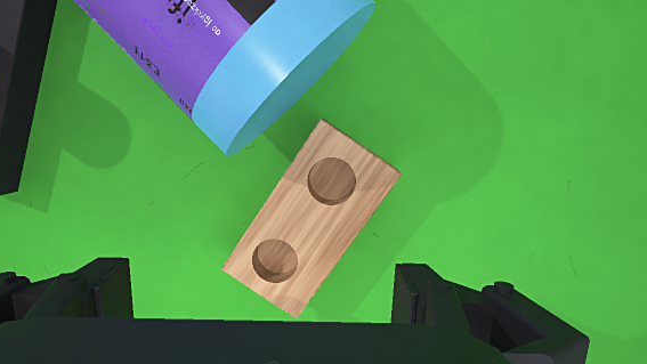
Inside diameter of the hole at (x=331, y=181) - 1.8 cm
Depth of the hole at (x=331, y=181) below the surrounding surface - 1.1 cm
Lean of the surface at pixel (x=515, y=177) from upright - 90 deg
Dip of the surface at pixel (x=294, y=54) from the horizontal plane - 7 deg
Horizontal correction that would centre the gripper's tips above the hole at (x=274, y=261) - 0.4 cm
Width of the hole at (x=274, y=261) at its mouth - 1.8 cm
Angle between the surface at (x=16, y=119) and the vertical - 0 deg
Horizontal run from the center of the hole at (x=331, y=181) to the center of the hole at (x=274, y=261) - 3.8 cm
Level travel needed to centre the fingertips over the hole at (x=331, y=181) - 3.4 cm
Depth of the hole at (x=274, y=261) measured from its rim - 1.1 cm
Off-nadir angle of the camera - 9 deg
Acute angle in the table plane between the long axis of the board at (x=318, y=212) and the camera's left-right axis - 56 deg
